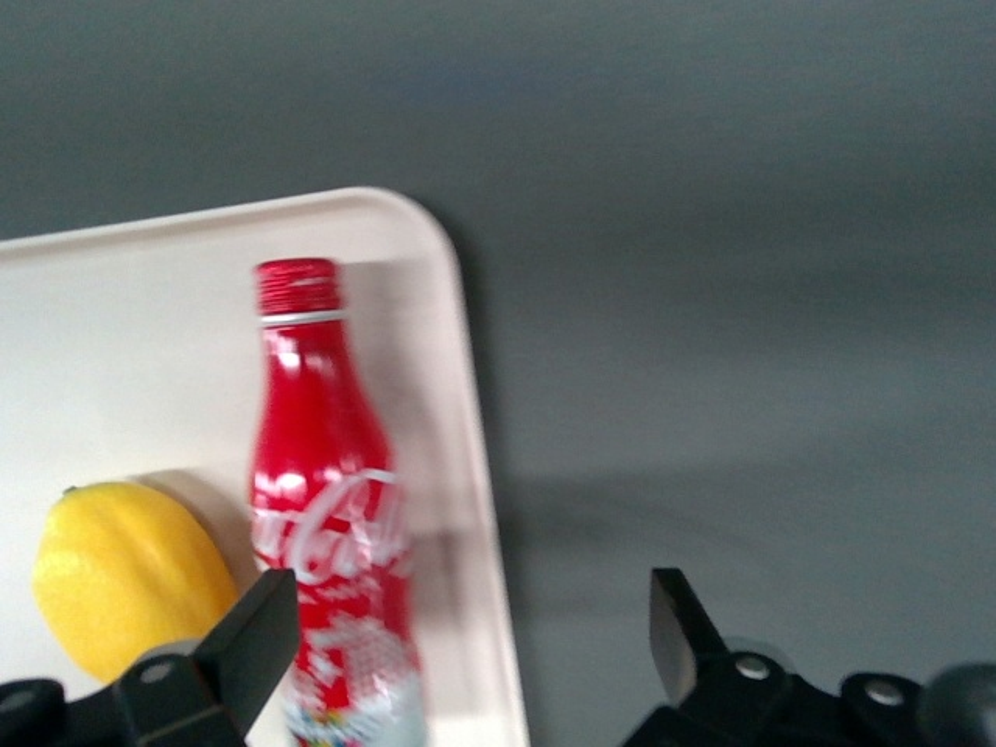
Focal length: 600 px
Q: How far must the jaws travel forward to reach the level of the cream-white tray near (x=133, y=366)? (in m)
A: about 0.088m
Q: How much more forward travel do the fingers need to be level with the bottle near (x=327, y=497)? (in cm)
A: about 3.1cm
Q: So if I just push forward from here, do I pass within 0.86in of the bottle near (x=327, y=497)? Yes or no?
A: no
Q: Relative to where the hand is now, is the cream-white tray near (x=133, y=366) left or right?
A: left
